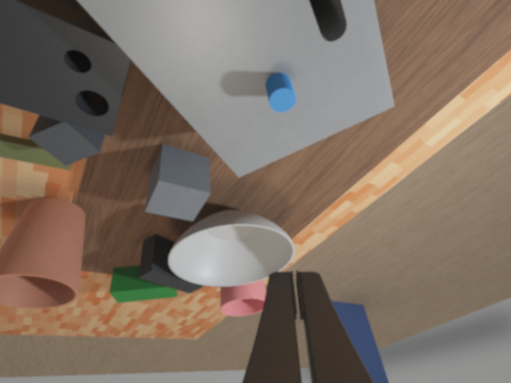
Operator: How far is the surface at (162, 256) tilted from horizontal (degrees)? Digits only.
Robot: 90
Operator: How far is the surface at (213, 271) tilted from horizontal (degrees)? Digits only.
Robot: 55
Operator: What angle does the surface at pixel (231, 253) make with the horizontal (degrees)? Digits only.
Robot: 44
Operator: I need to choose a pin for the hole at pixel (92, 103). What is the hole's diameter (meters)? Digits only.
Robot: 0.021
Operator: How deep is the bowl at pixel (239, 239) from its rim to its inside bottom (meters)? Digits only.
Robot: 0.052
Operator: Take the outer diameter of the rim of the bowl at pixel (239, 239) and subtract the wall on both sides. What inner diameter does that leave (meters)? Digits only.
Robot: 0.153
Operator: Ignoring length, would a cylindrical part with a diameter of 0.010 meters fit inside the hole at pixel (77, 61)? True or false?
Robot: true
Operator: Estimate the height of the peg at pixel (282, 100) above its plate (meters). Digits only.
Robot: 0.018
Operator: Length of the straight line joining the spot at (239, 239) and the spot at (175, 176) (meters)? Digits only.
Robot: 0.184
